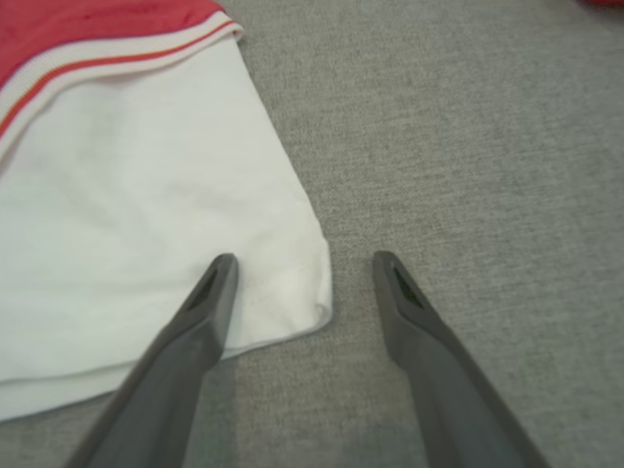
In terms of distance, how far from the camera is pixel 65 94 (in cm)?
11.9

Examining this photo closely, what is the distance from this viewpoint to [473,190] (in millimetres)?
110

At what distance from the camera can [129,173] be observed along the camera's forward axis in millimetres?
114

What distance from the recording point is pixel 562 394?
0.086 metres

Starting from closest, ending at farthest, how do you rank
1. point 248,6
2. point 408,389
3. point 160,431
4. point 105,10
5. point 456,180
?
1. point 160,431
2. point 408,389
3. point 456,180
4. point 105,10
5. point 248,6

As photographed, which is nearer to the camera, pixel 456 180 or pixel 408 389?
pixel 408 389

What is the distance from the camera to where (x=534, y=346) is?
0.090 meters

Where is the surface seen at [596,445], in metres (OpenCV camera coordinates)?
(0.066, 0.049, 0.081)

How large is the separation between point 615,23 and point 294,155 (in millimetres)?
143

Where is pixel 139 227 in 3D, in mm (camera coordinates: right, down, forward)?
(-54, -2, 106)

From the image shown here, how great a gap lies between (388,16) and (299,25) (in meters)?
0.038

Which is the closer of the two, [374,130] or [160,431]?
[160,431]

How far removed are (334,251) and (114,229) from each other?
0.225 ft

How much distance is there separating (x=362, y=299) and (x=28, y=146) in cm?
12.3

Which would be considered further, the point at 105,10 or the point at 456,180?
the point at 105,10

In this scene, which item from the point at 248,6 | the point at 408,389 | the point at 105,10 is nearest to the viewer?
the point at 408,389

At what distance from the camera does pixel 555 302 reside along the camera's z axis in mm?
95

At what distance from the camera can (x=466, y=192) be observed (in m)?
0.110

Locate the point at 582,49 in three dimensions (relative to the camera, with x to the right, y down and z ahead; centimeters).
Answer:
(10.3, -7.0, 13.5)

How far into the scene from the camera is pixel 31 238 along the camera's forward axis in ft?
0.342

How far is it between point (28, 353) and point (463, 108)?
156 millimetres

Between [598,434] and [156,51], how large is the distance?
17.9cm

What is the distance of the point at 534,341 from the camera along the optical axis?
91 millimetres
